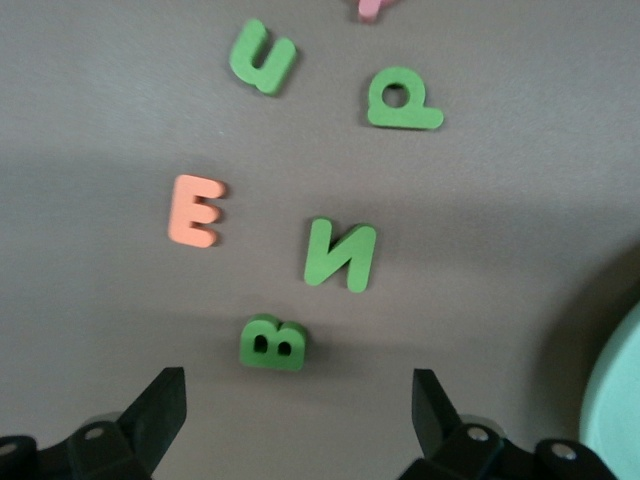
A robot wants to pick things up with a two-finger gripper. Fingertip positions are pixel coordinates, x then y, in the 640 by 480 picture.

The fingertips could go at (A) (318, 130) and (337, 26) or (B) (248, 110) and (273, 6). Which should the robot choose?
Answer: B

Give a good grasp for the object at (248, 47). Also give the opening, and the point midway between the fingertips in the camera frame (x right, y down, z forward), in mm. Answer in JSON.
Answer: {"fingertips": [[217, 33], [310, 88]], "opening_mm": 46, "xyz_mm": [-26, -80, 168]}

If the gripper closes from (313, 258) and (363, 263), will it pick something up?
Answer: No

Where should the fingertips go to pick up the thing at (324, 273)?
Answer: [[285, 245], [393, 262]]

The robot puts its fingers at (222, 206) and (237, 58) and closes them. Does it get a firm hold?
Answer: No

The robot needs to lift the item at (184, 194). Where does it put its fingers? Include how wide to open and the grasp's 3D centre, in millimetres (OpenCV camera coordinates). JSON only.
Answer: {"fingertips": [[154, 199], [244, 221]], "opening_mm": 44, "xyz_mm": [-58, -16, 182]}

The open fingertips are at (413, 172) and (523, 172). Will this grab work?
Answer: No

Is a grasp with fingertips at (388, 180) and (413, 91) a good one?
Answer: No

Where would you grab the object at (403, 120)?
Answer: [[401, 153], [408, 43]]

